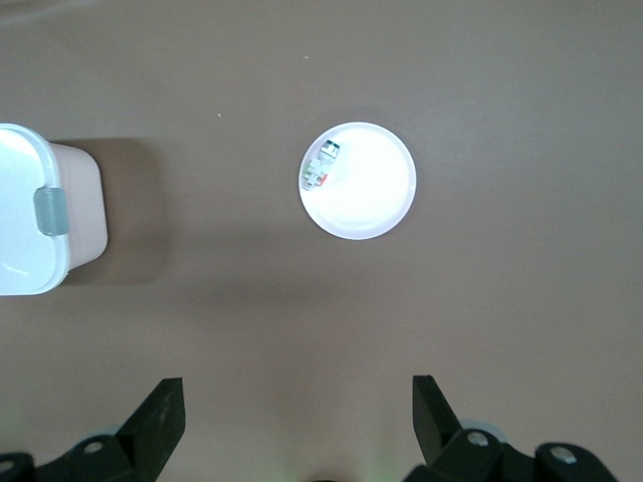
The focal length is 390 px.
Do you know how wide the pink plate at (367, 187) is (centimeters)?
18.7 cm
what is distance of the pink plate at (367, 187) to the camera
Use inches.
24.8 in
